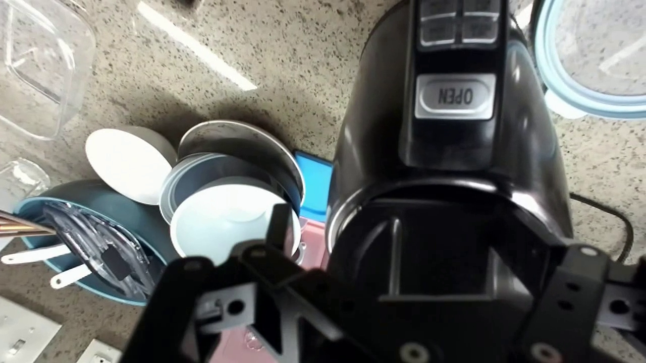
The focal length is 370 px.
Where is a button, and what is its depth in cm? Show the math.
Pixel: (454, 95)
Opposite edges: (454, 119), (455, 74)
Span in pixels = sqrt((455 - 454)^2 + (119 - 74)^2) = 45 px
True span: about 1.8 cm
Depth = focal length * true span / span in pixels = 370 * 1.8 / 45 = 14.8 cm
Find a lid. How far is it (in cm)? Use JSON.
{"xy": [131, 153], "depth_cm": 47.6}
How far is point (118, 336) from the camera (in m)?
0.72
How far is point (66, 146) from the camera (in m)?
0.58
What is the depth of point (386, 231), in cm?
16.7
